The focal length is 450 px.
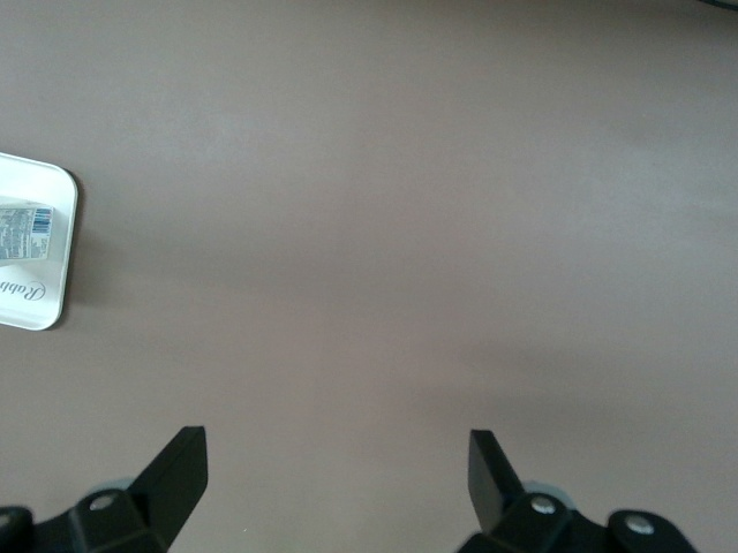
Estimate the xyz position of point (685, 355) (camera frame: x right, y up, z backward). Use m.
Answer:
(0.426, -0.105, -0.600)

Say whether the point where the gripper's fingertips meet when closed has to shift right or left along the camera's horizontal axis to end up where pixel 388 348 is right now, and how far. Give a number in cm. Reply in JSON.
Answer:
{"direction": "right", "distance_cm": 3.2}

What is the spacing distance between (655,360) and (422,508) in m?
0.383

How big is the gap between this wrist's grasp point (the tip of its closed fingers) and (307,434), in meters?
0.487

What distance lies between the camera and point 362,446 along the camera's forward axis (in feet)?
2.034

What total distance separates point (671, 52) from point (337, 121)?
423mm

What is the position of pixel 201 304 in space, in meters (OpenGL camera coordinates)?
(-0.227, -0.035, -0.593)

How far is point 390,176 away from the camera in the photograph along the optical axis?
0.569 metres

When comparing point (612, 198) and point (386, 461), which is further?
point (386, 461)

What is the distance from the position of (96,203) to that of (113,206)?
23 millimetres

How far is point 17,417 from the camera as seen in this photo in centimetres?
61.7

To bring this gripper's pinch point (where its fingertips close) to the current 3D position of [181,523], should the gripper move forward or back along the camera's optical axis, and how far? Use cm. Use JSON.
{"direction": "back", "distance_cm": 3.3}

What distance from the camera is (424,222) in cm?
57.7

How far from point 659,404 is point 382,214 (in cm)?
46.2

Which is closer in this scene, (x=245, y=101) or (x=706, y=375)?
(x=245, y=101)

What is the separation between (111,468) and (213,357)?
8.89 inches

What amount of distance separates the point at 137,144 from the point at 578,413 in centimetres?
68.6

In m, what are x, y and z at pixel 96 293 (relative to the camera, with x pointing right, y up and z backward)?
(-0.369, -0.020, -0.592)

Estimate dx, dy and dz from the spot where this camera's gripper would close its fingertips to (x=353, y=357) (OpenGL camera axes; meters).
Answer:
(-0.014, -0.047, -0.439)

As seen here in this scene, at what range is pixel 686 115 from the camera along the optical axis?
0.557 meters

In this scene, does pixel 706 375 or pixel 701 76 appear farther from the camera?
pixel 706 375

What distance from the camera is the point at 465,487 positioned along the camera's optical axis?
628 mm

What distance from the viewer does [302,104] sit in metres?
0.558

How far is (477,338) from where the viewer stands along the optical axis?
0.598m

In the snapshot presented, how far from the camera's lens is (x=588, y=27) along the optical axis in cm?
54.3
